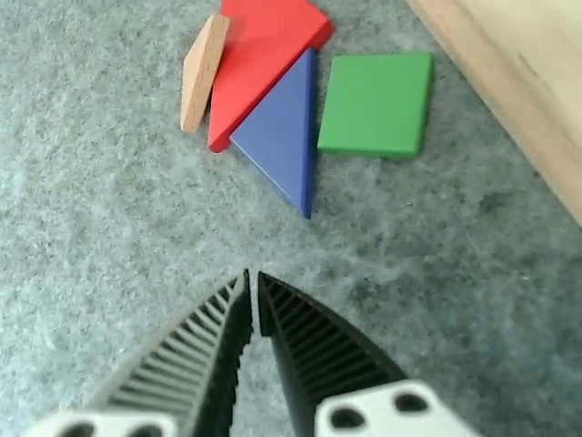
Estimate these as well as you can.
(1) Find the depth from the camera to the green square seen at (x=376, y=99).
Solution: 14.1 cm
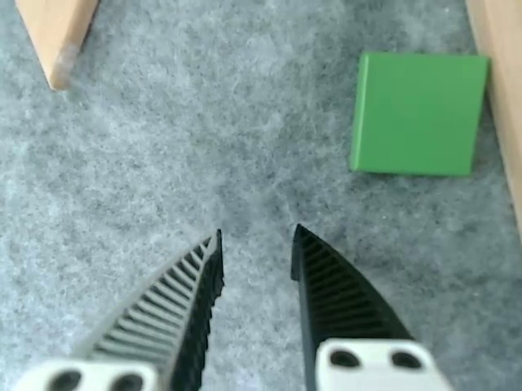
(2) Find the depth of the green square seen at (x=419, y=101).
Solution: 11.0 cm
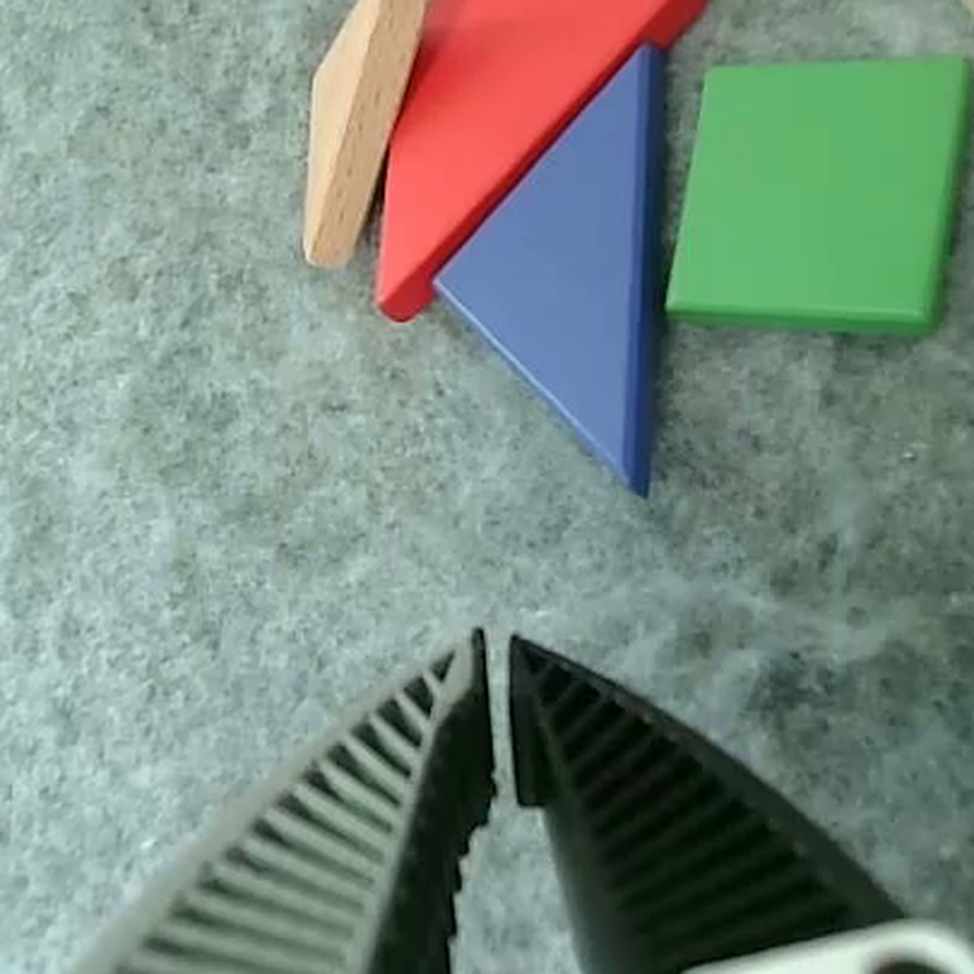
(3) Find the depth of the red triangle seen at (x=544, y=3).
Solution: 16.2 cm
